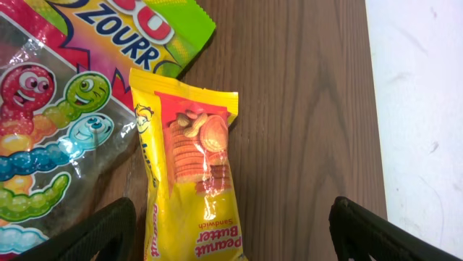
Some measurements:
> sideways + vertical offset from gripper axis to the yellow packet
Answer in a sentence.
Translate 0.022 m to the left and 0.030 m up.
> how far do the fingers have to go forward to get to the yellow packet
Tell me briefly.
Estimated 0.038 m.
